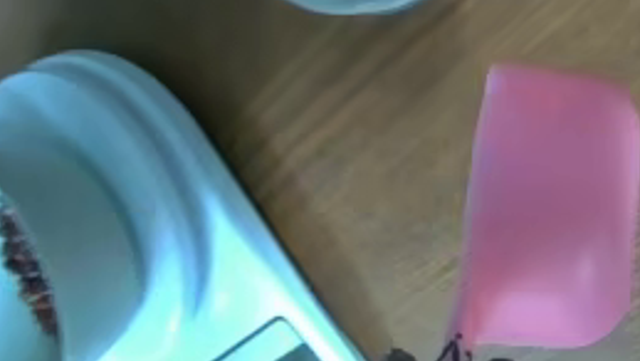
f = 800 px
the camera and pixel <137, 325> less than 200 millimeters apart? Answer: no
the camera and pixel <231, 3> less than 200 millimeters apart? Answer: no
the camera and pixel <40, 194> less than 180 millimeters apart? Answer: no
